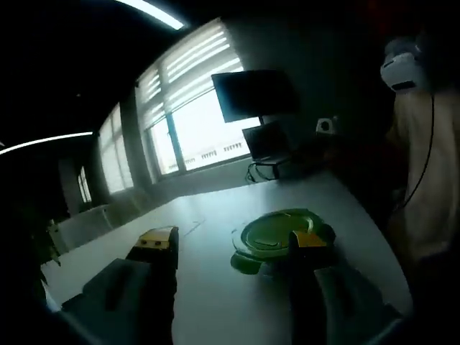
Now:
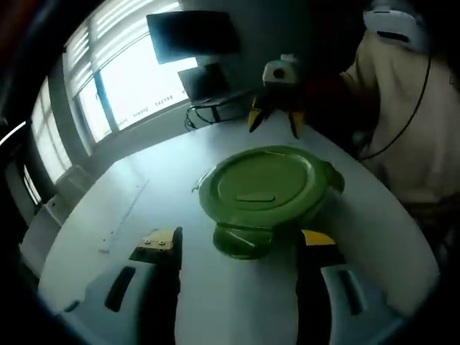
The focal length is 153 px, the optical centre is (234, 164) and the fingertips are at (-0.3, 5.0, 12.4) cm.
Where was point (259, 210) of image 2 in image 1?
[266, 250]
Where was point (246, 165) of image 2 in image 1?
[269, 221]
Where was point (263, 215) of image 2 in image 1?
[267, 252]
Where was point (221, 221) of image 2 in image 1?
[239, 250]
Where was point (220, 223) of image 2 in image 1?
[238, 251]
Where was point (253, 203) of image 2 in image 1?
[264, 245]
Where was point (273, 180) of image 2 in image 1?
[284, 233]
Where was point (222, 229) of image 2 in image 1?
[238, 255]
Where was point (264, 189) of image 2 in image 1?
[275, 238]
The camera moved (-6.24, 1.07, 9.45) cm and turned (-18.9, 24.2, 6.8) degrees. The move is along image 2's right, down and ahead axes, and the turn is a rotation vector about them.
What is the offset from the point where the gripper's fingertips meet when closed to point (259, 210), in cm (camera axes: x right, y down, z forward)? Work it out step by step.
In image 1: (266, 250)
Lens distortion: too large to triangulate
Estimated depth ≈ 14.4 cm
Right of the camera ≈ 2.5 cm
Down from the camera ≈ 4.6 cm
Offset = (right, down, depth) - fingertips = (2.5, 4.6, 14.4) - (-0.3, 5.0, 12.4) = (2.8, -0.4, 2.0) cm
Between the fingers? no
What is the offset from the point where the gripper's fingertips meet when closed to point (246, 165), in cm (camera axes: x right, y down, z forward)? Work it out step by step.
In image 1: (269, 221)
Lens distortion: too large to triangulate
Estimated depth ≈ 22.9 cm
Right of the camera = (x - centre x) · depth / focal length = (246 - 234) · 22.9 / 153 = 1.8 cm
Down from the camera = (y - centre y) · depth / focal length = (165 - 164) · 22.9 / 153 = 0.1 cm
Offset = (right, down, depth) - fingertips = (1.8, 0.1, 22.9) - (-0.3, 5.0, 12.4) = (2.1, -4.9, 10.5) cm
Between the fingers? no
